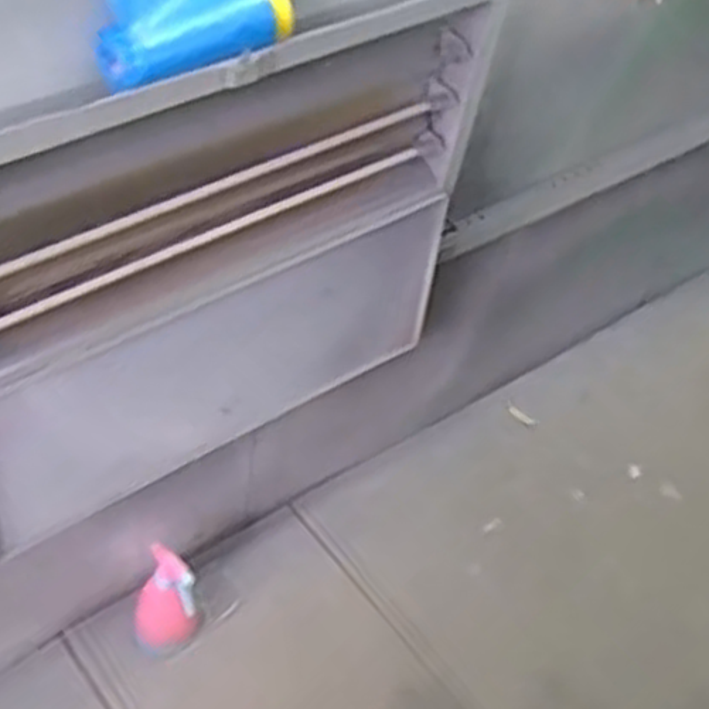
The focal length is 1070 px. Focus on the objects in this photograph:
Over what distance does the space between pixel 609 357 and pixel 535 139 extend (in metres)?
0.67

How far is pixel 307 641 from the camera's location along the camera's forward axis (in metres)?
1.49

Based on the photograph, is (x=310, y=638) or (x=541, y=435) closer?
(x=310, y=638)

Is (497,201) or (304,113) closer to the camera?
(304,113)

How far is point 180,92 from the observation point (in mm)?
914

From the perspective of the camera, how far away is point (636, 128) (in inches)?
63.61

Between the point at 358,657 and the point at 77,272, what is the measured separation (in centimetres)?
74.3

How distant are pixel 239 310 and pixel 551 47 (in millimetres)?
516

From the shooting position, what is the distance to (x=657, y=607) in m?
1.66

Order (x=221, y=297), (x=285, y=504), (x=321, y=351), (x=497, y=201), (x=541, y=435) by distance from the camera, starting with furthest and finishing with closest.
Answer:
(x=541, y=435)
(x=285, y=504)
(x=497, y=201)
(x=321, y=351)
(x=221, y=297)

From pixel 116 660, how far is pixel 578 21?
41.11 inches

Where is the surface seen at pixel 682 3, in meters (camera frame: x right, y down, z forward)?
(0.432, -0.462, 1.422)

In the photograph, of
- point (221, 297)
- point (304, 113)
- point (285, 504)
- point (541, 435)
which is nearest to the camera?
point (304, 113)

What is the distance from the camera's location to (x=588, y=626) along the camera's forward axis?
1.62m

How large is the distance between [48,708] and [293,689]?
1.075 feet

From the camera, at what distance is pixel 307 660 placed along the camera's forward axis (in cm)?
147.4

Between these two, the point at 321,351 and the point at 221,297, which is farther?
the point at 321,351

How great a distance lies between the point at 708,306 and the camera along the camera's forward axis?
83.77 inches

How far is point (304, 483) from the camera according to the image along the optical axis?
1.66 metres

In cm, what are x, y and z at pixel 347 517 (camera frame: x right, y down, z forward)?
(-1.2, 26.4, 173.8)

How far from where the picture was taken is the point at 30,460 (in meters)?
1.13

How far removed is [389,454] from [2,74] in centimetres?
101.2

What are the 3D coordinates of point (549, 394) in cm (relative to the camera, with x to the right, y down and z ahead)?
(34.6, 7.0, 191.2)
